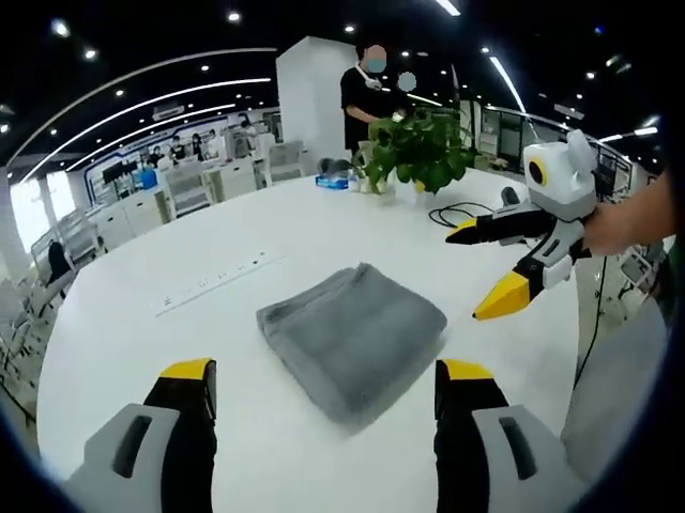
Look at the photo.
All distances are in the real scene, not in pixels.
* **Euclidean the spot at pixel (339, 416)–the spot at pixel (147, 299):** 44.4 cm
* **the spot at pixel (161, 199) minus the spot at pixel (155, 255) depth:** 137.9 cm
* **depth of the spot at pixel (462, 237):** 25.6 cm
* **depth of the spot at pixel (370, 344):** 23.2 cm
